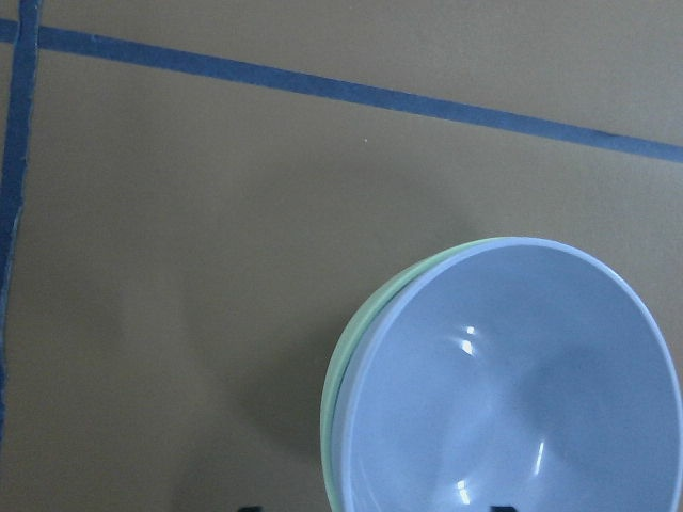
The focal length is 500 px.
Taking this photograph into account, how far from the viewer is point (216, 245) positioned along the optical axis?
23.1 cm

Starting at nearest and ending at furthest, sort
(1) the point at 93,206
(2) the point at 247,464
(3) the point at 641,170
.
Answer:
(1) the point at 93,206, (2) the point at 247,464, (3) the point at 641,170

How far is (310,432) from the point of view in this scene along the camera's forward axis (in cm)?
24.6

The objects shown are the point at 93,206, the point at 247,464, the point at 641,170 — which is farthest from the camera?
the point at 641,170

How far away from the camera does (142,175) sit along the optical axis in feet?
0.730

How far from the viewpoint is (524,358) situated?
0.800 ft

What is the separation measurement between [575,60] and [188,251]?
0.758 feet

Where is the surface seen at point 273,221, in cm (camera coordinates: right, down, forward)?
(-3.2, -1.8, 23.7)

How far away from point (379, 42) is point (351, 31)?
1.5 cm

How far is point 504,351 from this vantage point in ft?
0.800

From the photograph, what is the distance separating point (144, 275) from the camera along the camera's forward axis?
0.734 ft

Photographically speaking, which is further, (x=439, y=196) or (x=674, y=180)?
(x=674, y=180)

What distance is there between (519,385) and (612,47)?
0.645ft

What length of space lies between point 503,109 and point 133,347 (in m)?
0.220

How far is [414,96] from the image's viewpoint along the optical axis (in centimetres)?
25.2

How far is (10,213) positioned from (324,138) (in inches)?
5.60

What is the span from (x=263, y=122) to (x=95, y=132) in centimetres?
7.4

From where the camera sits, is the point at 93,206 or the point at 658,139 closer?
the point at 93,206

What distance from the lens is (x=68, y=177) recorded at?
21.5cm

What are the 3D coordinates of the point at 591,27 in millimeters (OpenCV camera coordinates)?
(139, -129, 275)

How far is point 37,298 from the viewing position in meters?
0.214

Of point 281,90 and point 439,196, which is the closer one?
point 281,90

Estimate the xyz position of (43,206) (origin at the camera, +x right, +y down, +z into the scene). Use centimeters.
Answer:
(-12.9, -2.2, 21.3)
